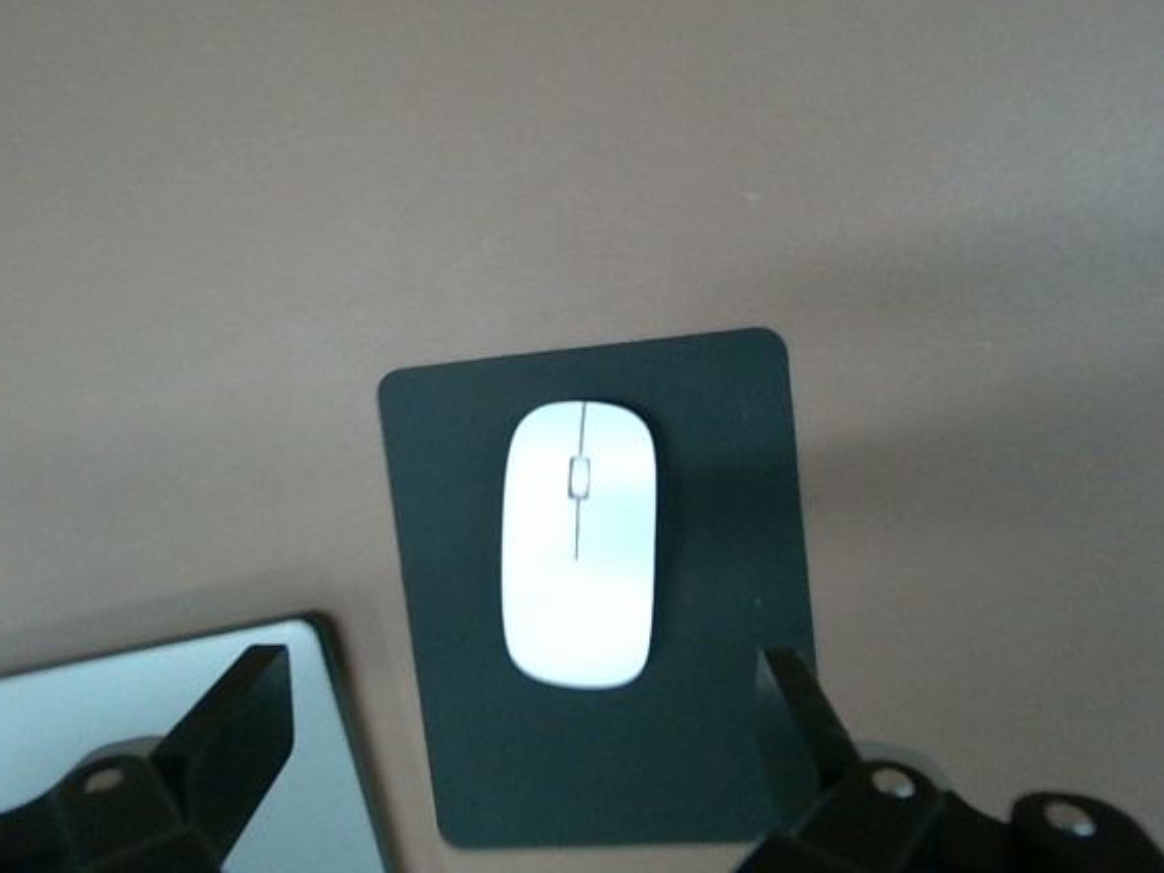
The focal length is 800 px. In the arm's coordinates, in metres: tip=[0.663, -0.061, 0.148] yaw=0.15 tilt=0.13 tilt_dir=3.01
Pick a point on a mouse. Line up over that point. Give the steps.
Mouse: at (578, 542)
Where the gripper would land: (592, 539)
Offset right in the image ≈ -0.005 m
Offset up in the image ≈ 0.000 m
Image right, in the arm's axes = (cos(yaw), sin(yaw)) = (cos(0.15), sin(0.15)) = (0.989, 0.149)
Image up, in the arm's axes = (-sin(yaw), cos(yaw)) = (-0.149, 0.989)
Move = offset right · image right + offset up · image up = -0.005 · (0.989, 0.149) + 0.000 · (-0.149, 0.989) = (-0.005, -0.001) m
Goal = tip + move = (0.663, -0.061) + (-0.005, -0.001) = (0.658, -0.062) m
Distance to move = √((-0.005)² + (-0.001)²) = 0.005 m
Lined up before the move (within 0.02 m)? 0.005 < 0.02, so yes
